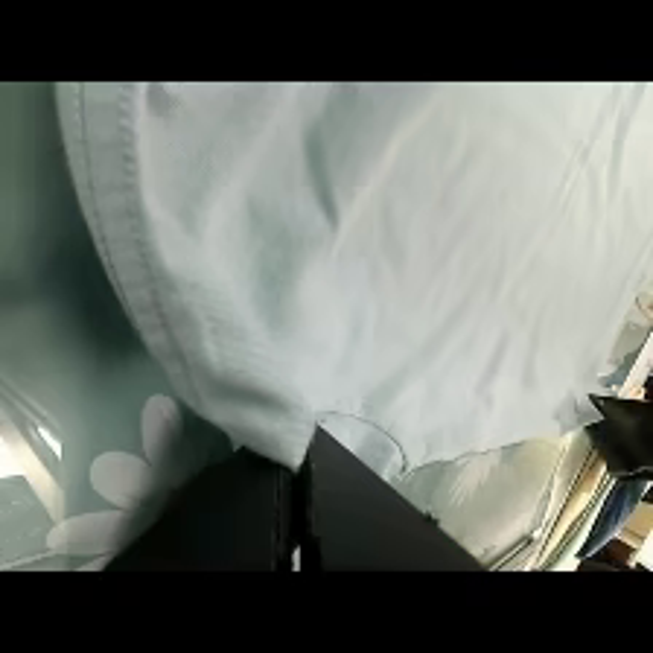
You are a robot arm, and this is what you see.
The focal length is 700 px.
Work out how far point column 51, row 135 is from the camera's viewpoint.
~5.3 in
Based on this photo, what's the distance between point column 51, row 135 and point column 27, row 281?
~1.2 in
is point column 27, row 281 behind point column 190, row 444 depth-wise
no
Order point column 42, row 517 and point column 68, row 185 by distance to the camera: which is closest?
point column 68, row 185
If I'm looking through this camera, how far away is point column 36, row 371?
~6.1 in
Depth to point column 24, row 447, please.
~6.4 in
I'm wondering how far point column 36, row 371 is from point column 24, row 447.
~0.8 in
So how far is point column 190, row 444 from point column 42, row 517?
~1.9 in
